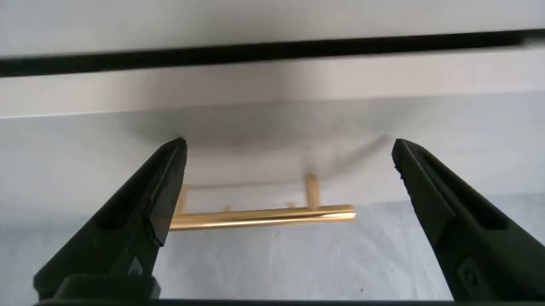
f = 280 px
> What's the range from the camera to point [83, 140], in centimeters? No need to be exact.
~13 centimeters
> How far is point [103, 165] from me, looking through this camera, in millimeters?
~153 millimeters
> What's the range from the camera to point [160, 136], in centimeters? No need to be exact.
~13 centimeters
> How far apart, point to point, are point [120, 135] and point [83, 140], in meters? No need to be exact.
~0.02 meters
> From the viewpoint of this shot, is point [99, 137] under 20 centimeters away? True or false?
true
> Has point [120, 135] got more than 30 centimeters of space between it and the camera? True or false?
false
